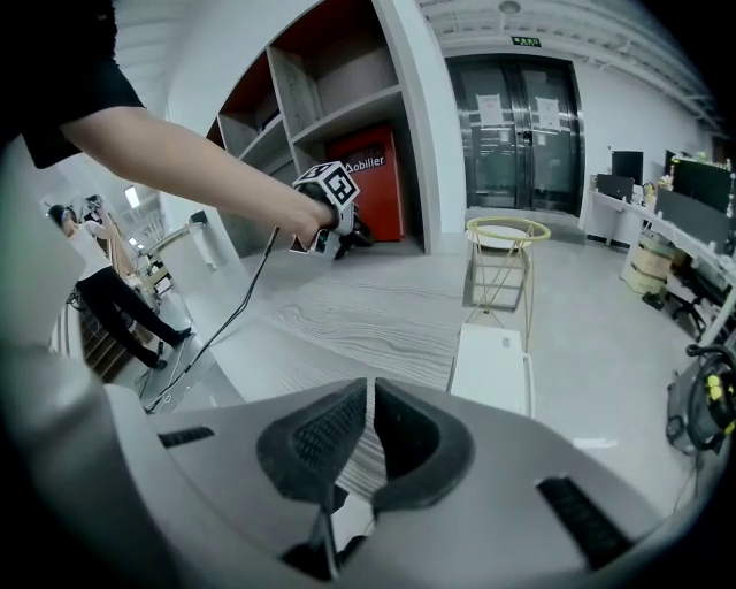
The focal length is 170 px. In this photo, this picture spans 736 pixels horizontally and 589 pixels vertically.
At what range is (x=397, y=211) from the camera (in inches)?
14.57

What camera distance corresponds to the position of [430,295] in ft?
0.684

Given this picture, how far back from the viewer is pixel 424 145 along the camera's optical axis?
22.7cm

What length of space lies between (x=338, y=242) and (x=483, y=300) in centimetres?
113.0

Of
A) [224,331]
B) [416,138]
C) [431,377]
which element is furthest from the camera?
[224,331]

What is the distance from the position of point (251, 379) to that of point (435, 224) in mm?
371

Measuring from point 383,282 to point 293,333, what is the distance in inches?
5.60

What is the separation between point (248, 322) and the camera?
0.811 ft

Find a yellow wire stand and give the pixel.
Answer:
(506, 258)

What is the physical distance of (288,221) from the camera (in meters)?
0.234

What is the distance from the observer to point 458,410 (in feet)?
0.227

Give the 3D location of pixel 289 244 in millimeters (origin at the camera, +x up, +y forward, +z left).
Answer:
(213, 702, 354)

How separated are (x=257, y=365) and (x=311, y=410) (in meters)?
0.144

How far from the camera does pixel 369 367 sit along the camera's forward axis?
0.146 m

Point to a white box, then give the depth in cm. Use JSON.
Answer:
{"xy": [493, 367], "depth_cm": 52.5}

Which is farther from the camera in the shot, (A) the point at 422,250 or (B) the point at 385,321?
(A) the point at 422,250

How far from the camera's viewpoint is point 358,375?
5.56 inches

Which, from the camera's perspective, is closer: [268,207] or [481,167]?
[268,207]

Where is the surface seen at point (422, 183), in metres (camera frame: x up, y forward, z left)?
(0.173, 0.241, -0.081)
